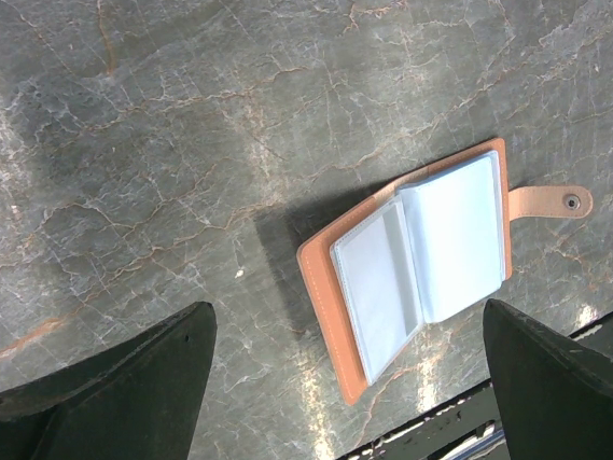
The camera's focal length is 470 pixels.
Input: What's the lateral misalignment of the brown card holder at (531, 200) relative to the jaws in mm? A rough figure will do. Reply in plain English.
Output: Around 122 millimeters to the right.
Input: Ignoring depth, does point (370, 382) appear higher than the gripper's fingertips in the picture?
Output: No.
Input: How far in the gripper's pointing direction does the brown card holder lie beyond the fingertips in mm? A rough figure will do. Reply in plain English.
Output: Looks like 141 millimeters.
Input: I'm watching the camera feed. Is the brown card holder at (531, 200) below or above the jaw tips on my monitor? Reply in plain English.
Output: In the image, the brown card holder at (531, 200) is above the jaw tips.
